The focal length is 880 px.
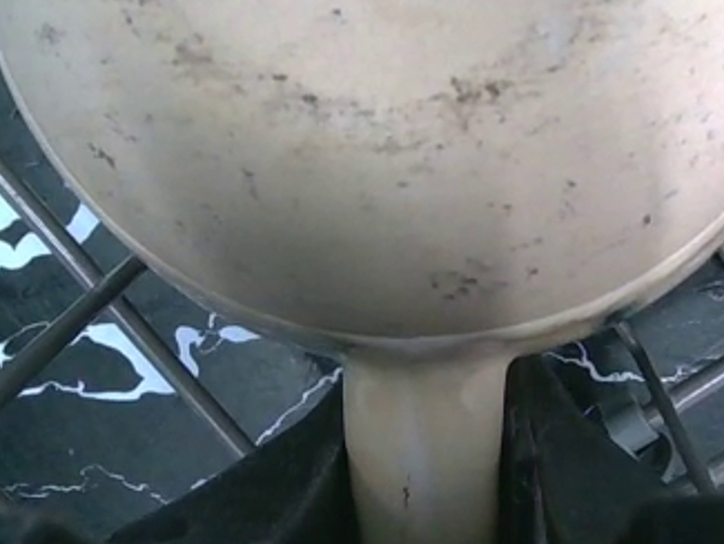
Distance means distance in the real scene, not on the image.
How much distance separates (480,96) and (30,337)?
0.565ft

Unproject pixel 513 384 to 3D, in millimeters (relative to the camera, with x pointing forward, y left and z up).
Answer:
(114, -20, -15)

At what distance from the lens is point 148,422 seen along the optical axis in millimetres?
217

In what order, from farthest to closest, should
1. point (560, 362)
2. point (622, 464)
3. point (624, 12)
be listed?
point (560, 362), point (622, 464), point (624, 12)

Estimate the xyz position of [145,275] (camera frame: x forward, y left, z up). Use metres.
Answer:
(0.205, 0.047, -0.001)

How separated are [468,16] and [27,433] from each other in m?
0.19

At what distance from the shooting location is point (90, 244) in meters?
0.20

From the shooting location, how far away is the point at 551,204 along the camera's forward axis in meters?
0.07

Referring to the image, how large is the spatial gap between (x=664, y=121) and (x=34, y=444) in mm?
193

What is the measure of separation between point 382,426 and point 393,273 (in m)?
0.03

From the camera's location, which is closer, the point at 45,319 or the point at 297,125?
the point at 297,125

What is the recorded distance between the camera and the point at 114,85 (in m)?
0.07

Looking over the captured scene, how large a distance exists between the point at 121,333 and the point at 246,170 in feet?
0.48

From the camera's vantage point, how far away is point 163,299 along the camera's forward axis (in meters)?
0.21

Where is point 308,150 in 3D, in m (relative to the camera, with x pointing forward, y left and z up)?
(0.067, 0.004, 0.009)

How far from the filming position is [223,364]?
210 mm

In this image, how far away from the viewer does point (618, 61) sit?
0.06 m

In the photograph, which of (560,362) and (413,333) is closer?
(413,333)

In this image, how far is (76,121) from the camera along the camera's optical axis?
0.258ft

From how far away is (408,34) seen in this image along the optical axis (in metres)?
0.07

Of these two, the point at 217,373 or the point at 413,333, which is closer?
the point at 413,333

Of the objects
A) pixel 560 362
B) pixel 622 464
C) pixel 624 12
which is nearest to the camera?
pixel 624 12
